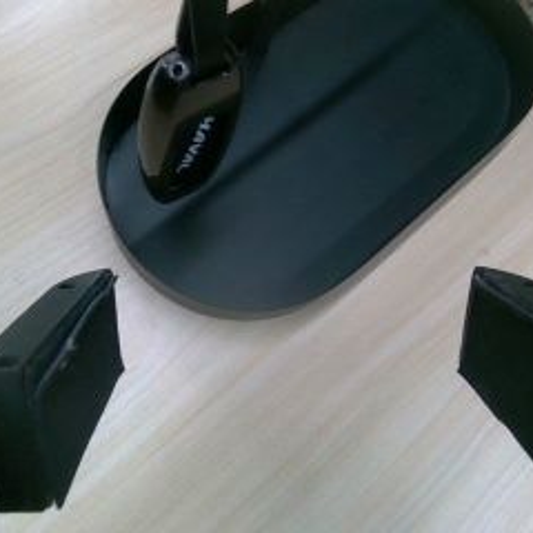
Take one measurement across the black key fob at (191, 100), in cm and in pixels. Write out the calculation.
Actual span ≈ 4.0 cm
Endpoints: (145, 89), (239, 113)
Apparent span = √((239 - 145)² + (113 - 89)²) = 97 px
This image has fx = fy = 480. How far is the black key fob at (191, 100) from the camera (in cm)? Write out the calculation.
Depth = focal length × actual span / apparent span = 480 × 4.0 / 97 = 19.8 cm
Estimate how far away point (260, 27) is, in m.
0.29
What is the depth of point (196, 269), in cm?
25.5
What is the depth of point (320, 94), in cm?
29.7
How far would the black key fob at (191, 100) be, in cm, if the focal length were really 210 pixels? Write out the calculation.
Depth = focal length × actual span / apparent span = 210 × 4.0 / 97 = 8.7 cm
